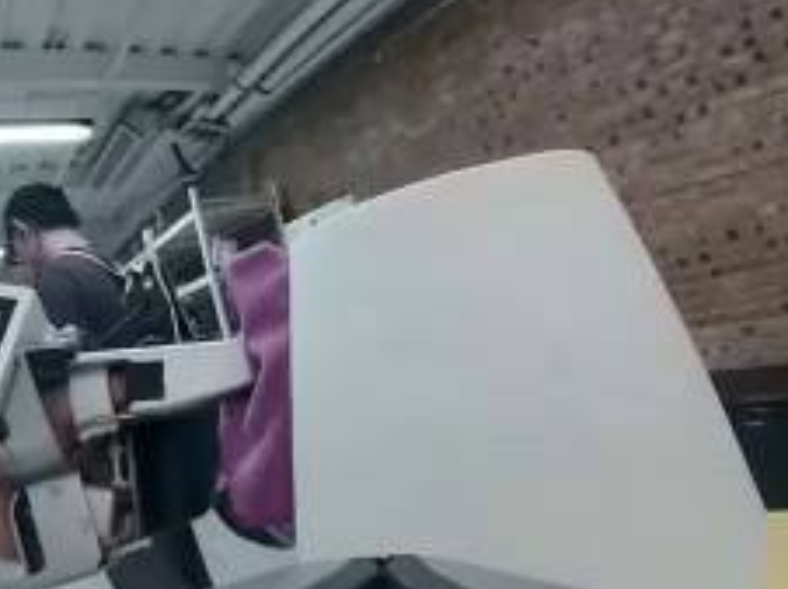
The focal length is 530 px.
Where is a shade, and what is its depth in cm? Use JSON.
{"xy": [482, 367], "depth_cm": 16.3}
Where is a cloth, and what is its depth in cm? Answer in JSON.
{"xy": [256, 395], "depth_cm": 25.1}
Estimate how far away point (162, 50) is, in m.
2.965
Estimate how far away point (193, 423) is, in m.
0.273
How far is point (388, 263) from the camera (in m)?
0.178
